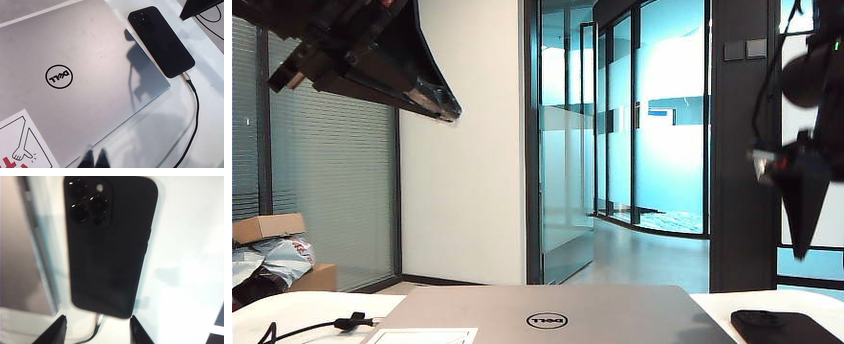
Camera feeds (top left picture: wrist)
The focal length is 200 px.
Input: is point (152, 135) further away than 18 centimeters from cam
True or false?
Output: true
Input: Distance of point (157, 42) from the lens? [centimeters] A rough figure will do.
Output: Roughly 41 centimeters from the viewpoint.
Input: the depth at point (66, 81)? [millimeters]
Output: About 315 millimeters from the camera.
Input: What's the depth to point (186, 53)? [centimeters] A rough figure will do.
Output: The depth is 43 centimeters.
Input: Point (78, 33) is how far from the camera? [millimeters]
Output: 353 millimeters from the camera.
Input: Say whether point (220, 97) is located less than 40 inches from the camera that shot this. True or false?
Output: true
